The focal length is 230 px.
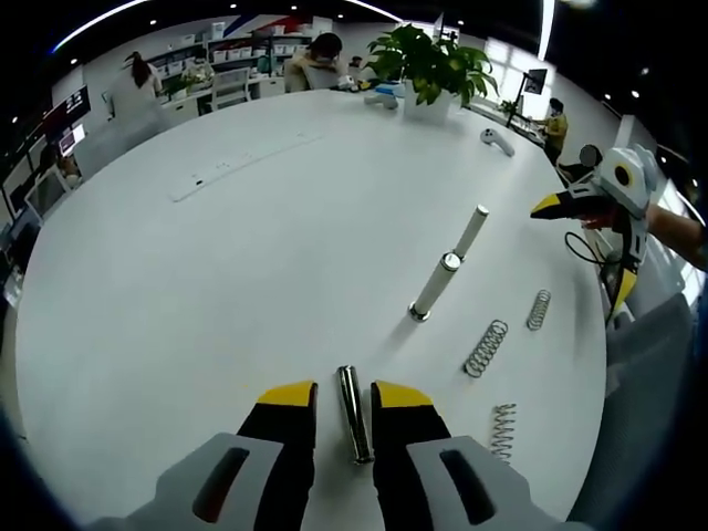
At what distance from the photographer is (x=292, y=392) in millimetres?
91

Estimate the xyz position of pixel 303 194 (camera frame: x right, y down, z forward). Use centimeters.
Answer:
(-5.0, -9.1, 24.9)

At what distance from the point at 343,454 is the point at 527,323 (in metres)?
0.19

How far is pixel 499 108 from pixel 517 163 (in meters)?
3.66

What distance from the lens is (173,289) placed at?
0.514 feet

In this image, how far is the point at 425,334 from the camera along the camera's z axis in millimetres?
155

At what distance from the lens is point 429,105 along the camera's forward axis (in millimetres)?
519

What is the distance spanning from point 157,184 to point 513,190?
2.078 ft

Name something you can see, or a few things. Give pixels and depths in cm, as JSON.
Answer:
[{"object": "metal pin", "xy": [354, 425], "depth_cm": 10.7}]

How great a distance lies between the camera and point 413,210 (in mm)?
247

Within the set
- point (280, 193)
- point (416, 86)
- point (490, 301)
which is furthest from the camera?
point (416, 86)

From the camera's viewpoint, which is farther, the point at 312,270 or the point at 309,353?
the point at 312,270

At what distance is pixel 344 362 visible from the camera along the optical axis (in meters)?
0.14

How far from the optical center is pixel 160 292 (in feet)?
0.50

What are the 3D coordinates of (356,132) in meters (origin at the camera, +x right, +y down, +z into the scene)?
(0.017, -0.293, 0.415)

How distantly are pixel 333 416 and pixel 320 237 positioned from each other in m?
0.15

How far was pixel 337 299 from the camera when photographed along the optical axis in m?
0.17

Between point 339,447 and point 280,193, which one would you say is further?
point 280,193
